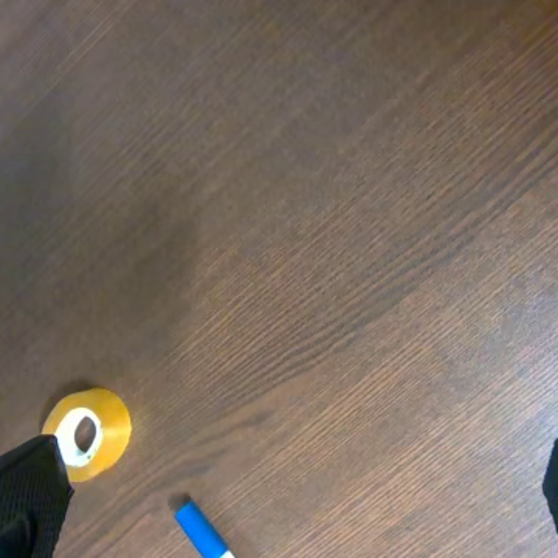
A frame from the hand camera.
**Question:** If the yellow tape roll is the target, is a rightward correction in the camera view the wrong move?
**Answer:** yes

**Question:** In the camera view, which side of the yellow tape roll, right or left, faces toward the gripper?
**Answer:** right

